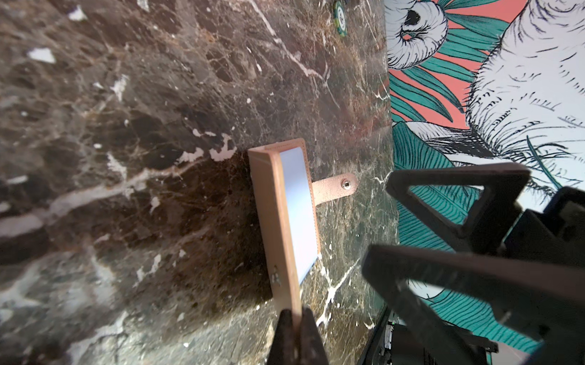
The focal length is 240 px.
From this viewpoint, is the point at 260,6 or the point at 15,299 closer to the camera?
the point at 15,299

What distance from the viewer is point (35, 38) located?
80 millimetres

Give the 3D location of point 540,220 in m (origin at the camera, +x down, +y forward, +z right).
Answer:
(0.021, 0.136, 0.143)

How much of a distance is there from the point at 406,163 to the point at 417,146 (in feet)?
0.165

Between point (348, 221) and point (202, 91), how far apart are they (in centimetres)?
23.6

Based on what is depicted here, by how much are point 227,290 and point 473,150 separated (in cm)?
66.8

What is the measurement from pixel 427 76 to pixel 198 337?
2.399 feet

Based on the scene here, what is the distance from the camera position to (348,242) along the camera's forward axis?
0.311 m

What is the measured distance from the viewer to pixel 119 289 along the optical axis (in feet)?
0.314

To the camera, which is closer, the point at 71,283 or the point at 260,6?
the point at 71,283

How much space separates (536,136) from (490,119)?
9.1cm

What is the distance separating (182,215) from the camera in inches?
4.69

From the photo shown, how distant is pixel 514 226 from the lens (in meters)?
0.154

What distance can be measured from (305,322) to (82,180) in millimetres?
94

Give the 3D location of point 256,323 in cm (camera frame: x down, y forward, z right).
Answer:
(8.6, 15.7, -2.4)

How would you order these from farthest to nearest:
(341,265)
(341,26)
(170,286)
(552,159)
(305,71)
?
1. (552,159)
2. (341,26)
3. (341,265)
4. (305,71)
5. (170,286)

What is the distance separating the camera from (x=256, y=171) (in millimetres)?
141

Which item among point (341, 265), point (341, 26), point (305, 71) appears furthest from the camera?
point (341, 26)

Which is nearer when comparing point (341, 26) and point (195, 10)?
point (195, 10)

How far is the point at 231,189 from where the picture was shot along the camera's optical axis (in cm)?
14.7

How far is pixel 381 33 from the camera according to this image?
1.818 ft

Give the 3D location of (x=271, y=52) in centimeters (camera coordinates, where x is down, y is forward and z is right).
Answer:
(-9.6, 19.1, -1.7)

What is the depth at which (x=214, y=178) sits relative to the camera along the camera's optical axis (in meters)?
0.136
